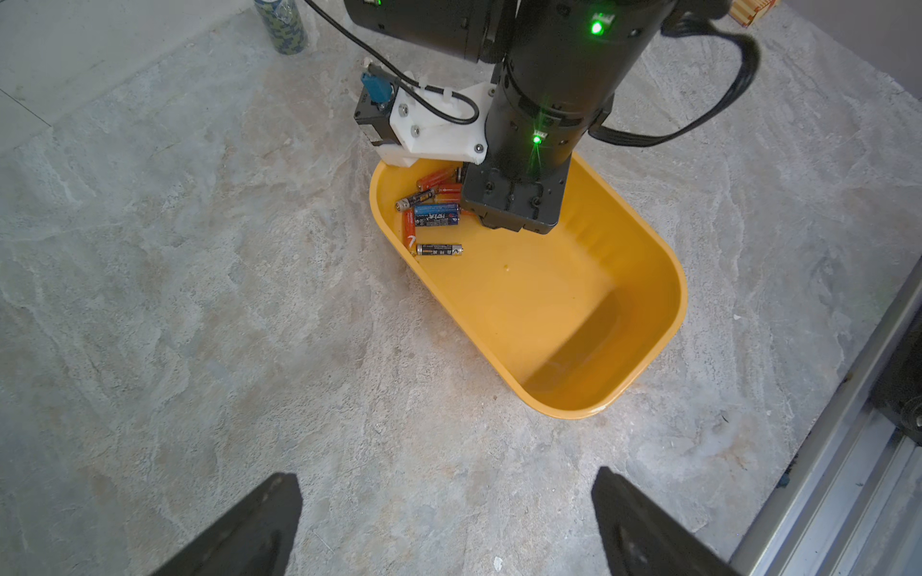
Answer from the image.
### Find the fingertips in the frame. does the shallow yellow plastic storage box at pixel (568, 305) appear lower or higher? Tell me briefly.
In the frame, the shallow yellow plastic storage box at pixel (568, 305) appears higher than the fingertips.

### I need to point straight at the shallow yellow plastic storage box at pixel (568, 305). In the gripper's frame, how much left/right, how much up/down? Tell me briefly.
You'd move 110 mm right and 53 mm down.

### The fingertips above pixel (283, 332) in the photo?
No.

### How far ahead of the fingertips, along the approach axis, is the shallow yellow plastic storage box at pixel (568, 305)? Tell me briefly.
About 202 mm.

